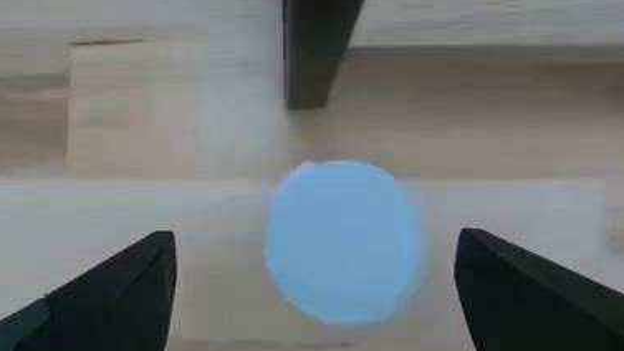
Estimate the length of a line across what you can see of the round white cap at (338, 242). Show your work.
Real size: about 2.6 cm
Endpoints: (265, 242), (422, 242)
Size in the image = 422 - 265 = 157 px
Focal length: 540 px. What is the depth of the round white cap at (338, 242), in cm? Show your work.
Distance = focal length * real size / size in the image = 540 * 2.6 / 157 = 8.9 cm
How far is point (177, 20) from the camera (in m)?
0.17
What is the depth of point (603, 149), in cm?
14.7
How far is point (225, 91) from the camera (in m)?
0.16
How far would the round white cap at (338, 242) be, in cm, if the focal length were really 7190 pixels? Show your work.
Distance = focal length * real size / size in the image = 7190 * 2.6 / 157 = 119.1 cm
